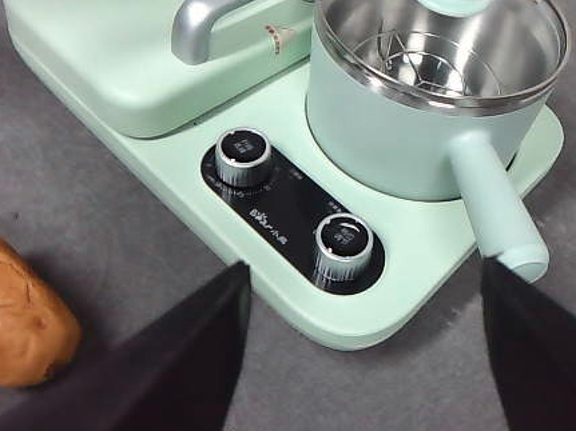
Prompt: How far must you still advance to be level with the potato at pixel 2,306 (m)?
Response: Looks like 0.148 m.

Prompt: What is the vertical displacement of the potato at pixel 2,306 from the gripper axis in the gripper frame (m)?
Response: Nudge it 0.117 m down.

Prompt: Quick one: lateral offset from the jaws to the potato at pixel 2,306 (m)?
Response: 0.182 m to the left.

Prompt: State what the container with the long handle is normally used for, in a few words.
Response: Heating or cooking food.

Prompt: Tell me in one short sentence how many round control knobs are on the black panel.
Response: There are two round control knobs on the black panel.

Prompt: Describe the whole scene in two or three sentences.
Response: A pale green kitchen appliance with a black control panel sits on a dark grey surface, with a matching metal-lined pot resting on one side. A brownish-orange, rounded object is partly visible at the left edge. The dark fingers of a gripper reach in from the bottom of the view.

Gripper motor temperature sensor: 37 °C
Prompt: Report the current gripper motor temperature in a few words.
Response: 37 °C

